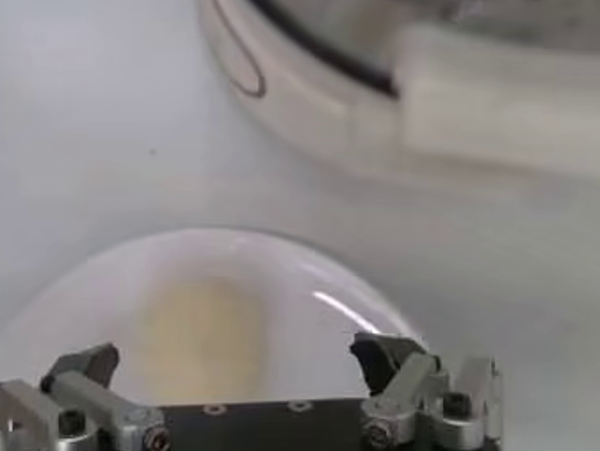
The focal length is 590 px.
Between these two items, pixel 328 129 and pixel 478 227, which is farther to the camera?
pixel 478 227

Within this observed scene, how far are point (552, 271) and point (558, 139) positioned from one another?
22.4 centimetres

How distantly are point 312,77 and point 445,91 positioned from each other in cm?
9.9

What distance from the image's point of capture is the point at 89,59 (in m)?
0.393

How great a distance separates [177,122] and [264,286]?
12.8cm

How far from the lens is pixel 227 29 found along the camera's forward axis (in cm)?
33.7

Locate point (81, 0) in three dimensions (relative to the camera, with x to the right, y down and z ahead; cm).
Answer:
(-15.7, -16.2, 40.0)

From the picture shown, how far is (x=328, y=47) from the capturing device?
254mm

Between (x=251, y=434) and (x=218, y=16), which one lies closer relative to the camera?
(x=251, y=434)

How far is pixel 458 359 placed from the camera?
0.401 metres

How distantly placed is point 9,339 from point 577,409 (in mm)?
362

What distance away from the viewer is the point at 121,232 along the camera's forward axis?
14.79 inches

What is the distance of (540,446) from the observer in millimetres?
400

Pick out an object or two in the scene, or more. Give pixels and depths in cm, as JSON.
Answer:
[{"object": "plate", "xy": [59, 305], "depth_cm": 34.2}]

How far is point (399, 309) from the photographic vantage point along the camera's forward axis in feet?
1.300

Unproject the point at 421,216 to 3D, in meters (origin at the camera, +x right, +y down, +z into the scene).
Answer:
(0.079, -0.006, 0.415)

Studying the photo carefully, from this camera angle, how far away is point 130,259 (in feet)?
1.158

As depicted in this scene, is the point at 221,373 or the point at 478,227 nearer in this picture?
the point at 221,373
